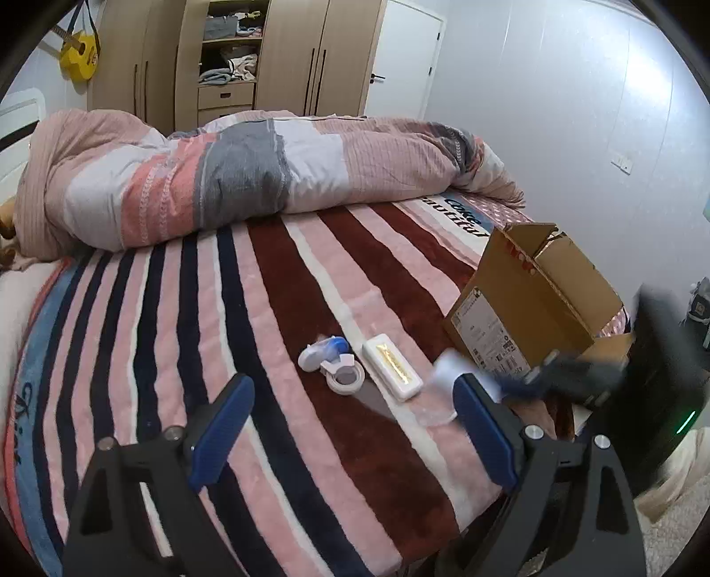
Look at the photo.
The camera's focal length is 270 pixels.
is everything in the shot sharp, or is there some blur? most of the room is fairly clear, but the dark thing on the right side is smeared by motion blur.
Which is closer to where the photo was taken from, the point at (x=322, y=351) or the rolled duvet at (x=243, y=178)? point at (x=322, y=351)
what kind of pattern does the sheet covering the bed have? multicoloured stripes
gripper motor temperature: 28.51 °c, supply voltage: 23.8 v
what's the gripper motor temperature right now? the gripper motor is at 28.51 °c.
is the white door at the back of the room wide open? no, it's shut
